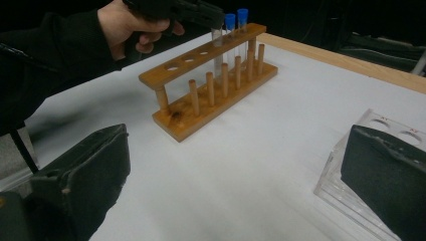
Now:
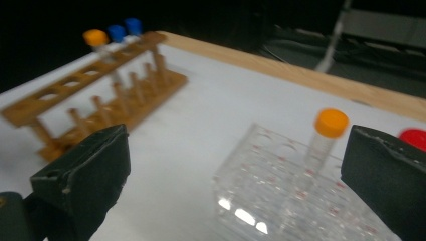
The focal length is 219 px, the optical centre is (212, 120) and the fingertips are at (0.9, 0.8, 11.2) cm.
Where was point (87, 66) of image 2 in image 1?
[203, 47]
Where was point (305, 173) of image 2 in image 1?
out of view
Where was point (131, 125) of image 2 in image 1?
[228, 104]
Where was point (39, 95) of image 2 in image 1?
[168, 66]
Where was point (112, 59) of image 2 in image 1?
[221, 44]
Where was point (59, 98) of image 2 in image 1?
[180, 71]
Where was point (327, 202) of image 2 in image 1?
out of view
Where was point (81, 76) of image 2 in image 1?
[198, 55]
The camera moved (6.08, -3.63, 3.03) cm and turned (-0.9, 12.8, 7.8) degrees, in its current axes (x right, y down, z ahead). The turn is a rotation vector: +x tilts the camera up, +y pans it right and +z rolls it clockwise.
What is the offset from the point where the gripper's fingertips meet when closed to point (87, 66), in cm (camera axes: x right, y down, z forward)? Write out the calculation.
Match in image 1: (203, 47)
Lens distortion: small
Corrected for the turn = (203, 47) rotated by (0.9, -12.8, -7.8) degrees = (142, 46)
Shift in x = 142 − 87 = 55 px
Pixels from centre = 142 − 212 = -70 px
Depth = (focal length × move right − pixels from centre × move ahead) / shift = (219 × 6.08 − (-70) × 3.03) / 55 = (1331.52 − (-212.1)) / 55 = 1543.62 / 55 = 28.1 cm
Right of the camera = (x − centre x) × depth / focal length = (87 − 212) × 28.1 / 219 = -16.0 cm
Down from the camera = (y − centre y) × depth / focal length = (66 − 120) × 28.1 / 219 = -6.9 cm
From the fingertips = (right, down, depth) − fingertips = (-16.0, -6.9, 28.1) − (0.9, 0.8, 11.2) = (-16.9, -7.7, 16.9) cm
Between the fingers? no
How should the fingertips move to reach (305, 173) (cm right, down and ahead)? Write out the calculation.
Match in image 1: out of view, so can't triangulate
Depth by eye ≈ 18.1 cm
Right of the camera = (x − centre x) × depth / focal length = (305 − 212) × 18.1 / 219 = 7.7 cm
Down from the camera = (y − centre y) × depth / focal length = (173 − 120) × 18.1 / 219 = 4.4 cm
From the fingertips = (right, down, depth) − fingertips = (7.7, 4.4, 18.1) − (0.9, 0.8, 11.2) = (6.8, 3.6, 6.9) cm
Between the fingers? no
